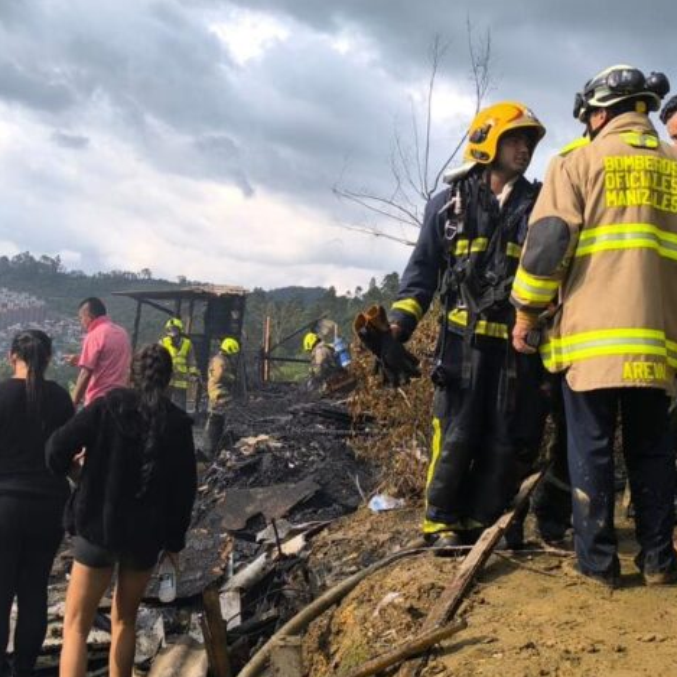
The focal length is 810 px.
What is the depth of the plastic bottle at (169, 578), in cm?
551.2
